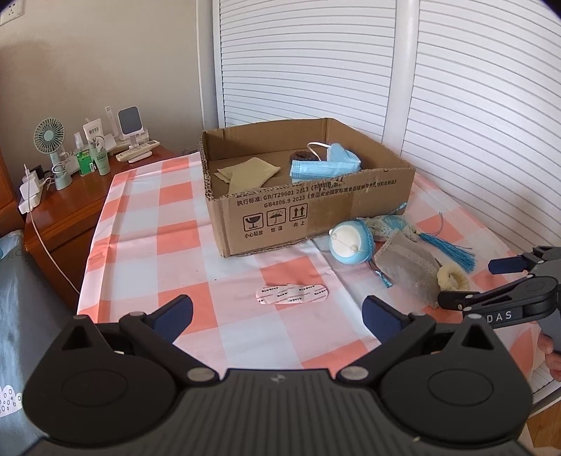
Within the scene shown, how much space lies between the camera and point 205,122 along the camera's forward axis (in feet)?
3.334

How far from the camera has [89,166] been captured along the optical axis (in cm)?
59.2

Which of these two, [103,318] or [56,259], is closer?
[103,318]

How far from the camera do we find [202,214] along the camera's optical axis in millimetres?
347

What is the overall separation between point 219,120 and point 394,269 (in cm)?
102.4

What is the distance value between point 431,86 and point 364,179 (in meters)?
0.330

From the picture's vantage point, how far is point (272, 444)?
36mm

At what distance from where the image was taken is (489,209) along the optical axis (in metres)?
0.401

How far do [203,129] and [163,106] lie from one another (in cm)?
22.2

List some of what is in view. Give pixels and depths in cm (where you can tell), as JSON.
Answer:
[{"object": "small fan", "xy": [51, 140]}, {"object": "dark hair tie", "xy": [303, 156]}, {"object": "cream scrunchie", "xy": [452, 277], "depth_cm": 23.0}, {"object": "tan cloth", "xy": [247, 174], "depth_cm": 37.9}, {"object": "blue doll", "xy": [349, 244], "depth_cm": 24.7}, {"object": "open cardboard box", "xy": [316, 214], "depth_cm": 27.9}]

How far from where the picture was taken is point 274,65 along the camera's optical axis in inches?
27.06

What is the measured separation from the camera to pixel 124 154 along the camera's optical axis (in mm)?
623

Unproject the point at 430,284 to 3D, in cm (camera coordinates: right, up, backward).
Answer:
(15.9, -5.0, -23.3)

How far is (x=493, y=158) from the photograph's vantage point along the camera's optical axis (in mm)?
351

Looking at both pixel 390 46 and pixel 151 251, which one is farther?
pixel 390 46

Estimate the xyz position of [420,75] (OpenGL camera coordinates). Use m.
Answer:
(0.286, 0.318, -0.388)

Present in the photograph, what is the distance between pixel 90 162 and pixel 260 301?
0.681 meters

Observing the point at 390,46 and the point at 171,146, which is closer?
the point at 390,46
